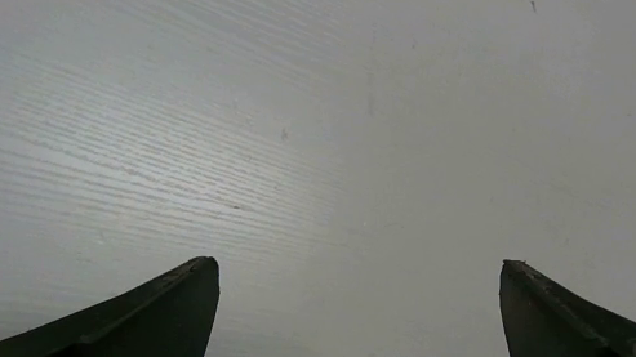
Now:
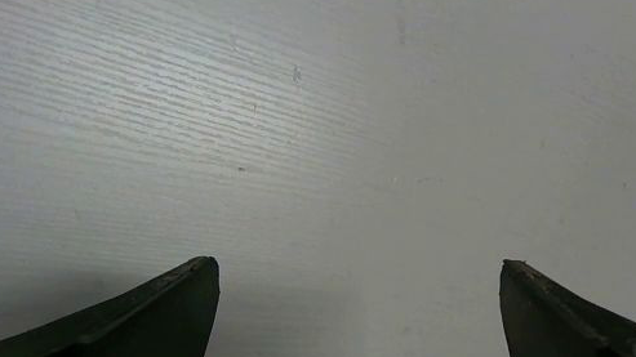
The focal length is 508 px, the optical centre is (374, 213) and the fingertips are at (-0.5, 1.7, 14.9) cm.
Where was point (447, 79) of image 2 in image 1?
[410, 144]
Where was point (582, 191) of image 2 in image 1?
[532, 244]
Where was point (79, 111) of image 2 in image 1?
[110, 154]
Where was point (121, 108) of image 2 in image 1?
[144, 154]
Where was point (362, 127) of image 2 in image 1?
[338, 179]
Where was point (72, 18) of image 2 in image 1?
[112, 84]
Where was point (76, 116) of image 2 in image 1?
[107, 158]
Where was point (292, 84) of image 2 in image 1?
[280, 142]
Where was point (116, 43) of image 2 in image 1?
[144, 104]
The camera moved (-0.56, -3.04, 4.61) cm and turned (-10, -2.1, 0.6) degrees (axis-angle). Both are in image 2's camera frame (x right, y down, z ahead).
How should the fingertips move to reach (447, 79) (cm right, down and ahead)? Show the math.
In image 1: (410, 144)
Lens distortion: small
Without the rotation = (410, 144) rotated by (10, 2.1, -0.6) degrees = (429, 50)
Shift in y = 50 - 79 = -29 px
Pixels from centre = 50 - 213 = -163 px
Depth = (focal length * move down - pixels from centre * move ahead) / shift = (508 * (-3.04) - (-163) * 4.61) / (-29) = (-1544.32 - (-751.43)) / (-29) = -792.89 / (-29) = 27.3 cm
Right of the camera = (x - centre x) * depth / focal length = (447 - 374) * 27.3 / 508 = 3.9 cm
Down from the camera = (y - centre y) * depth / focal length = (79 - 213) * 27.3 / 508 = -7.2 cm
Offset = (right, down, depth) - fingertips = (3.9, -7.2, 27.3) - (-0.5, 1.7, 14.9) = (4.4, -8.9, 12.4) cm
Between the fingers? no
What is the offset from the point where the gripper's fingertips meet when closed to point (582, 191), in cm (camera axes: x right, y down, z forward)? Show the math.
In image 1: (532, 244)
Lens distortion: small
Without the rotation = (532, 244) rotated by (10, 2.1, -0.6) degrees = (553, 153)
Shift in y = 153 - 191 = -38 px
Pixels from centre = 153 - 213 = -60 px
Depth = (focal length * move down - pixels from centre * move ahead) / shift = (508 * (-3.04) - (-60) * 4.61) / (-38) = (-1544.32 - (-276.6)) / (-38) = -1267.72 / (-38) = 33.4 cm
Right of the camera = (x - centre x) * depth / focal length = (582 - 374) * 33.4 / 508 = 13.7 cm
Down from the camera = (y - centre y) * depth / focal length = (191 - 213) * 33.4 / 508 = -1.4 cm
Offset = (right, down, depth) - fingertips = (13.7, -1.4, 33.4) - (-0.5, 1.7, 14.9) = (14.2, -3.1, 18.5) cm
Between the fingers? no
